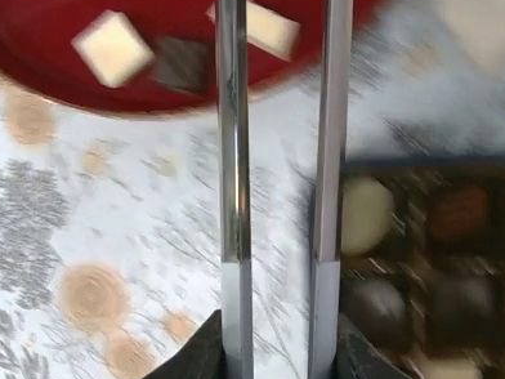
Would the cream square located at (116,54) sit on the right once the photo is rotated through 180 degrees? yes
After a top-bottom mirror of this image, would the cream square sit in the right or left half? left
